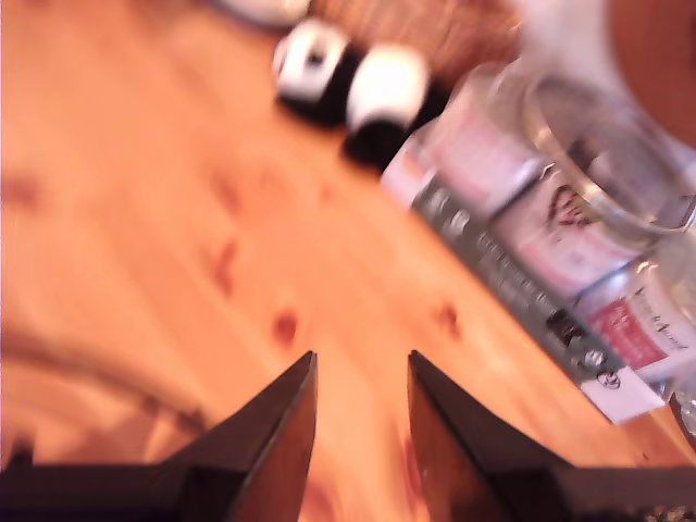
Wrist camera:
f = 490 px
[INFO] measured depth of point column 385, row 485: 31.1 centimetres
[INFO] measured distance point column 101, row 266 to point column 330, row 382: 16.2 centimetres
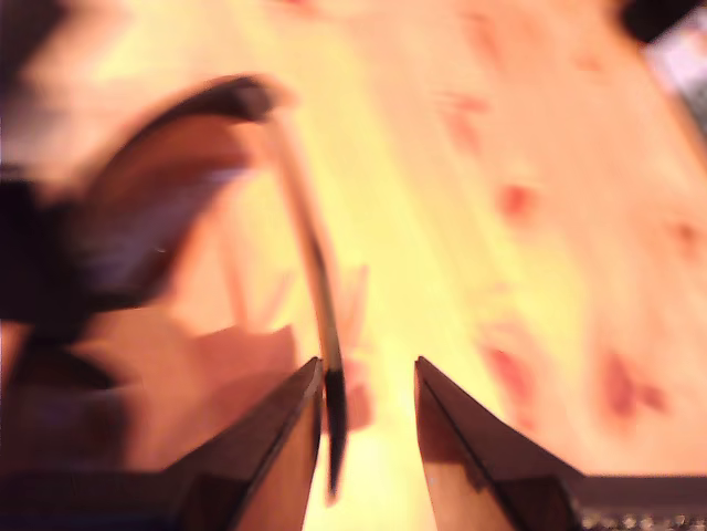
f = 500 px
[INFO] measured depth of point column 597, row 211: 34.1 centimetres
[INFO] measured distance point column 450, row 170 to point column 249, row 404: 17.8 centimetres
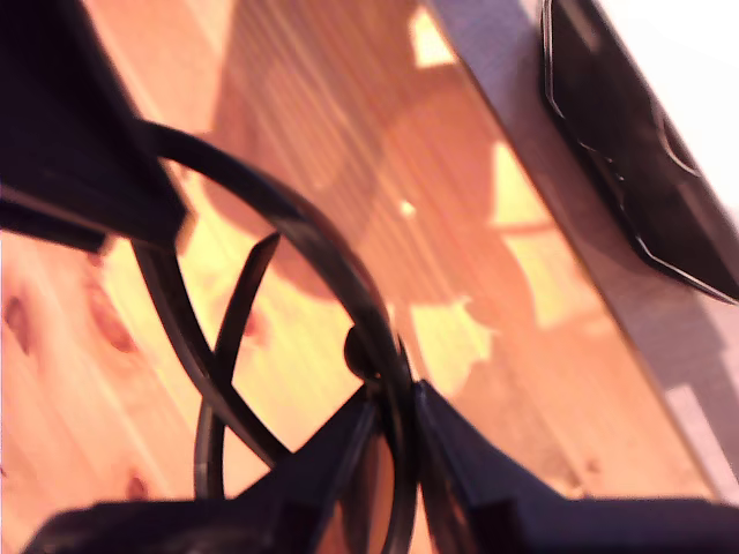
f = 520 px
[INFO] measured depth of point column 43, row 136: 8.4 centimetres
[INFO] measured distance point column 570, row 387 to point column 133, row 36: 25.5 centimetres
